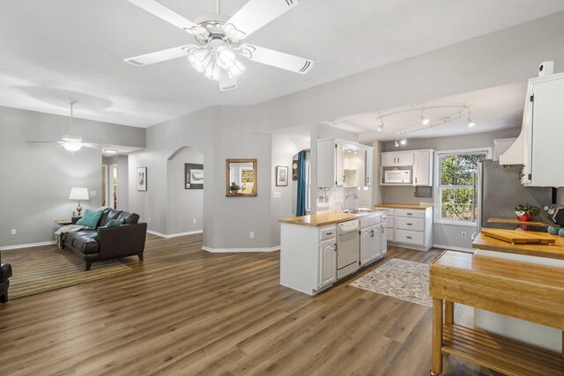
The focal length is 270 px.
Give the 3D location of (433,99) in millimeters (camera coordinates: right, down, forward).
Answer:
(1795, -1057, 3176)

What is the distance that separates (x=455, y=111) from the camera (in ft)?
13.0

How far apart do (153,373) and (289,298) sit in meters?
1.67

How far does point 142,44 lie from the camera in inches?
118

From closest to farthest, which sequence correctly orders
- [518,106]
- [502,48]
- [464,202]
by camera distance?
[502,48]
[518,106]
[464,202]

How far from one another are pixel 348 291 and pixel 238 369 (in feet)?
6.11

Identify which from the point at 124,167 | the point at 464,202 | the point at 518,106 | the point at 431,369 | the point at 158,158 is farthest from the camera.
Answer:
the point at 124,167

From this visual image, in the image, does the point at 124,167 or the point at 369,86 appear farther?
the point at 124,167

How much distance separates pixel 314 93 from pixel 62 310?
4.34m

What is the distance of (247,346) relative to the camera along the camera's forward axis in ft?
7.52

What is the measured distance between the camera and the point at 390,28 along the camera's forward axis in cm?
271

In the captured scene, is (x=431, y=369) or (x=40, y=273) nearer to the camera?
(x=431, y=369)

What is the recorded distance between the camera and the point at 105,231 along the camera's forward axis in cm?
428

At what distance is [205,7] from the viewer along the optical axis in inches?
93.0

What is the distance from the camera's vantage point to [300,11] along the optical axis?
243 centimetres

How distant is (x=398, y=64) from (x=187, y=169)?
5.59 metres

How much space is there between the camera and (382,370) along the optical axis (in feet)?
6.57

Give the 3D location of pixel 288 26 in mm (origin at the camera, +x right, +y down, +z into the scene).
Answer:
(66, -1609, 2668)

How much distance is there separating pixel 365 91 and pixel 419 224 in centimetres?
329

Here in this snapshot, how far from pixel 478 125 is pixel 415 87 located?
8.11ft

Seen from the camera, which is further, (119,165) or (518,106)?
(119,165)

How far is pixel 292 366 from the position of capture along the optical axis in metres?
2.04

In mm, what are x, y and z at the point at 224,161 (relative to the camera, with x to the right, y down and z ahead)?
(-1166, -534, 5402)
